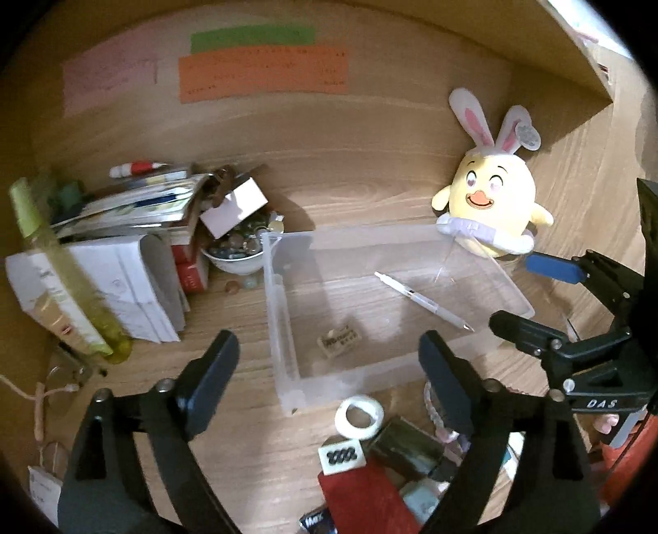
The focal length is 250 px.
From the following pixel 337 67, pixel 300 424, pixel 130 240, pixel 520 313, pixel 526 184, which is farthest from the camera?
pixel 526 184

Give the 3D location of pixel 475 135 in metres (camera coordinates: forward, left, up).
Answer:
(0.326, -0.243, 0.216)

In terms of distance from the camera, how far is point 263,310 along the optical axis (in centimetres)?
27.9

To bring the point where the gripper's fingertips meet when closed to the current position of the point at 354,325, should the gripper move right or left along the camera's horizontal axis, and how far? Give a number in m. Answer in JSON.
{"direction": "right", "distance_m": 0.029}

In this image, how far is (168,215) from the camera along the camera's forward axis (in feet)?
0.582

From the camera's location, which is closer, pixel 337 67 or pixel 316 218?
pixel 337 67

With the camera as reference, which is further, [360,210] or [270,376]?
[360,210]

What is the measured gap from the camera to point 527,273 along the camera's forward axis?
1.174 ft

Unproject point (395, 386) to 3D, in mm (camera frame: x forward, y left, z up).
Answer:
(219, -65, -118)

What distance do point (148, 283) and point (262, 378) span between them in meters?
0.136

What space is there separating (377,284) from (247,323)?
0.544 feet

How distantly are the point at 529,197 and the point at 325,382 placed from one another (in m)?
0.377

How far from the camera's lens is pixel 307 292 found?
0.984ft

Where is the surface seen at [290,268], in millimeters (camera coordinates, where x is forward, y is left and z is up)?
(288, 43, -3)

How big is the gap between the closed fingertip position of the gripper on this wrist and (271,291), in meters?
0.083

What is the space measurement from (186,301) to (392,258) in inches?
10.24

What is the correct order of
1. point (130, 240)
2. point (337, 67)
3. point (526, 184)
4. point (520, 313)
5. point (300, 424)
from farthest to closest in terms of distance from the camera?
1. point (526, 184)
2. point (337, 67)
3. point (520, 313)
4. point (300, 424)
5. point (130, 240)

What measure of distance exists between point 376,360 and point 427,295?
123 mm

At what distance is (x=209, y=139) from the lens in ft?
0.850

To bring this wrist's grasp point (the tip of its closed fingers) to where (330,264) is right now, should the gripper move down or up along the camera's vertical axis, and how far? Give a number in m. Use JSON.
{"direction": "up", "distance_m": 0.036}

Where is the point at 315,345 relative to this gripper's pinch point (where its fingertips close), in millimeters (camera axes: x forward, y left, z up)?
(119, 13, -47)

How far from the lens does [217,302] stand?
28.0 centimetres

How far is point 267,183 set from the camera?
32.6 centimetres

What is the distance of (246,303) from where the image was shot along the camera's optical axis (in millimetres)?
284

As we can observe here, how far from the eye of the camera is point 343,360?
23.9 centimetres

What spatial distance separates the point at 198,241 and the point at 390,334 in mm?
240

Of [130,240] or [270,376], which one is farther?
[270,376]
